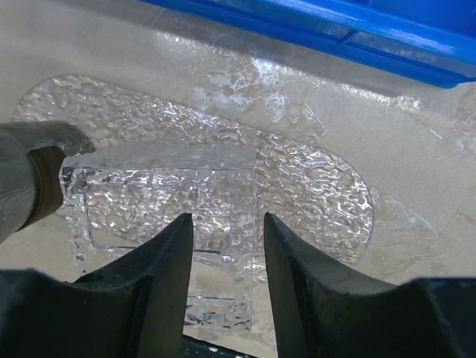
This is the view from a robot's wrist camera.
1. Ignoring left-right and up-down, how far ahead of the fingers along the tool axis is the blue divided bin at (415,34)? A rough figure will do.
about 5 centimeters
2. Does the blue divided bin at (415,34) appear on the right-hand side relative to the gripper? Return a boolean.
true
